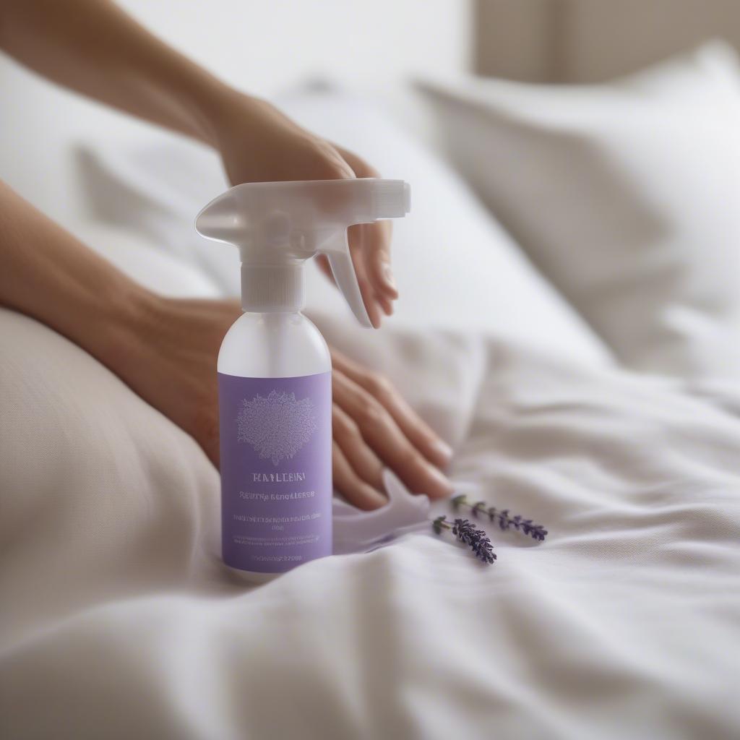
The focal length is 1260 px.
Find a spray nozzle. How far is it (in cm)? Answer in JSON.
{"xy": [299, 234], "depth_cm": 64.2}
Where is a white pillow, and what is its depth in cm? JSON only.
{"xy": [423, 243], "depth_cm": 108.1}
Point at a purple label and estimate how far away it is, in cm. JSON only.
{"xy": [276, 470], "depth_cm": 63.6}
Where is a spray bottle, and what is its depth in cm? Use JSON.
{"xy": [284, 362], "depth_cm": 64.5}
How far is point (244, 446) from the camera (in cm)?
63.5
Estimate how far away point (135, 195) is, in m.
0.994
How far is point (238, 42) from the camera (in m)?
1.267
